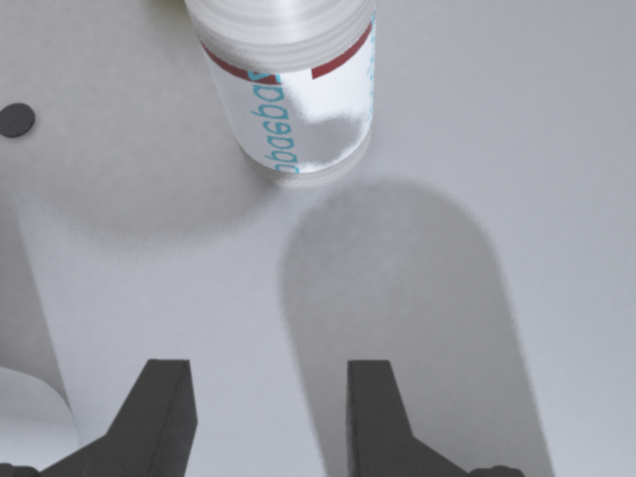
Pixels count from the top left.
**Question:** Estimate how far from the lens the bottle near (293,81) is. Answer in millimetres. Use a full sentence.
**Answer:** Judging by eye, the bottle near (293,81) is 188mm from the camera.

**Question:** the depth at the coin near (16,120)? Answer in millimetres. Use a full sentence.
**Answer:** Looking through the camera, the coin near (16,120) is about 281mm away.

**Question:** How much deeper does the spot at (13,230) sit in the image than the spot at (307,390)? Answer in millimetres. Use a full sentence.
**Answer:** The extra depth of the spot at (13,230) over the spot at (307,390) is 35mm.

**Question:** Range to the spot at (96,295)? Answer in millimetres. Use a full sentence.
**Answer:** Along the camera's viewing axis, the spot at (96,295) is 246mm out.

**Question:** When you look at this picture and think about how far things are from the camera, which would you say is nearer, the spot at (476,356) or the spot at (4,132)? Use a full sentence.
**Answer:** Checking the spot at (476,356) against the spot at (4,132), the one with less depth is the spot at (476,356).

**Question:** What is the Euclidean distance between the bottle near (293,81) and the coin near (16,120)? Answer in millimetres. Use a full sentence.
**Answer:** The bottle near (293,81) and the coin near (16,120) are 167mm apart.

